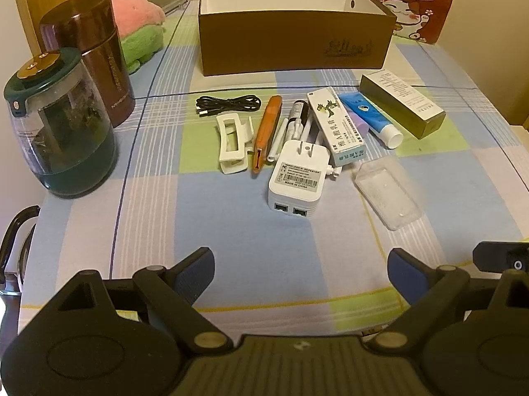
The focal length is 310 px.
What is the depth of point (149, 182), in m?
0.350
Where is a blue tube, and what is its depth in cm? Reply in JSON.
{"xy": [379, 124], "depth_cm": 42.7}
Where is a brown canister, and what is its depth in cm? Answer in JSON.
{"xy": [83, 23], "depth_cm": 27.7}
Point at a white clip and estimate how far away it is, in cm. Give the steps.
Location: (232, 159)
Edges: (220, 144), (250, 142)
Apparent size = sqrt((250 - 220)^2 + (144 - 142)^2) = 30 px
Actual size: about 3.7 cm
Depth = focal length * actual size / apparent size = 310 * 3.7 / 30 = 38.2 cm
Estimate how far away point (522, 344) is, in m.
0.048
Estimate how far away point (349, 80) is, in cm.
53.2
